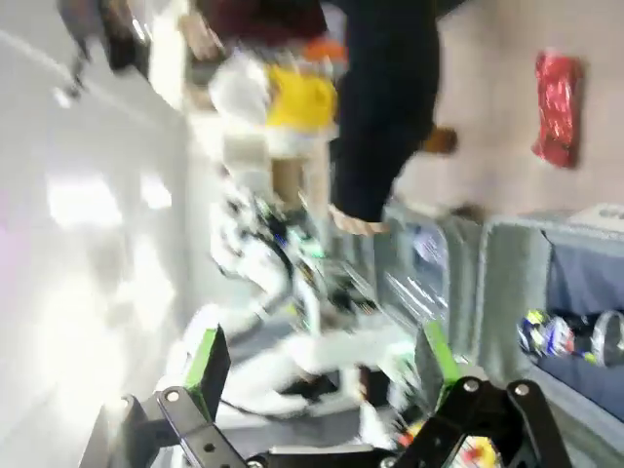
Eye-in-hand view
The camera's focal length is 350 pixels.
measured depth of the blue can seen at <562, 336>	284 millimeters
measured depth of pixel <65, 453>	1654 millimeters
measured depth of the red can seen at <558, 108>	288 millimeters
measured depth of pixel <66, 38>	1961 millimeters
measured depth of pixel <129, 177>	3337 millimeters
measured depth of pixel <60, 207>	2134 millimeters
